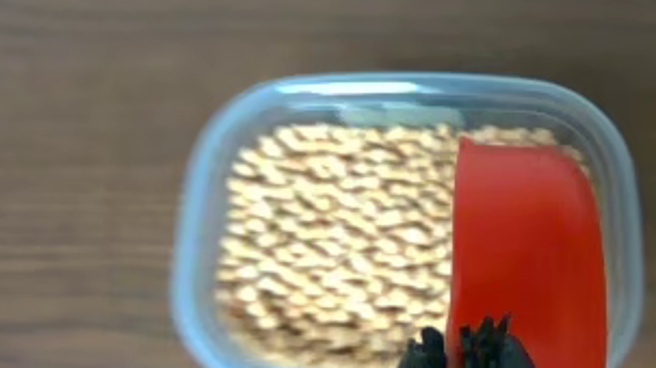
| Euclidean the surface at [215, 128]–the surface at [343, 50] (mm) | 106 |
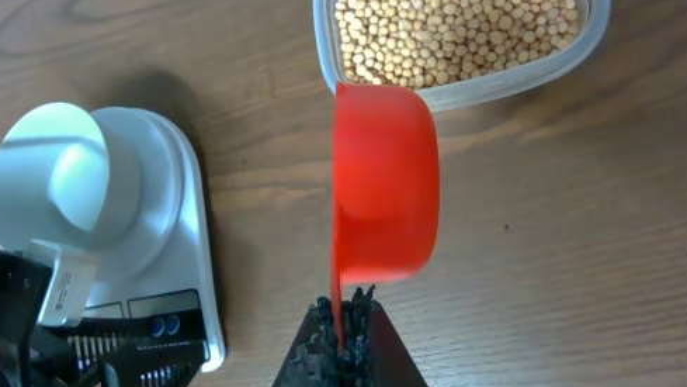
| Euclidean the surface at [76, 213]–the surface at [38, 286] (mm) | 142 |
